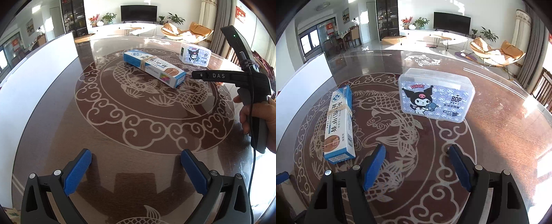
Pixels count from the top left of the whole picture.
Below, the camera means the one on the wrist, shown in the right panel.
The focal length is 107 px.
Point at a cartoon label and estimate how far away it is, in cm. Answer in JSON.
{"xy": [436, 95], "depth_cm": 12.2}
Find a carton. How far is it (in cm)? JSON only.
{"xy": [339, 126], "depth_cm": 11.6}
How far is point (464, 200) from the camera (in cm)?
8.4
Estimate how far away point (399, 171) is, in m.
0.11
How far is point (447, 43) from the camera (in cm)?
189.0
